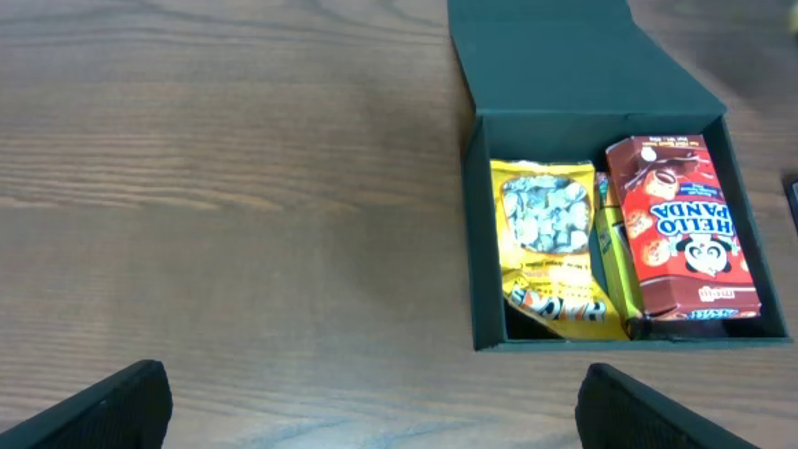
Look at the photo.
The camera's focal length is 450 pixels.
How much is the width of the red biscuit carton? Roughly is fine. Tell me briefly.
Something like 0.07 m.

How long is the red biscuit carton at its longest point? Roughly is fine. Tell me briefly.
Best guess, 0.14 m.

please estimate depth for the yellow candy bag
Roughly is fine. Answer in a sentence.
The yellow candy bag sits about 0.38 m away.

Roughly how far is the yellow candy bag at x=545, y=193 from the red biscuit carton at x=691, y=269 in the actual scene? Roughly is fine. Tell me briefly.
Close to 0.12 m.

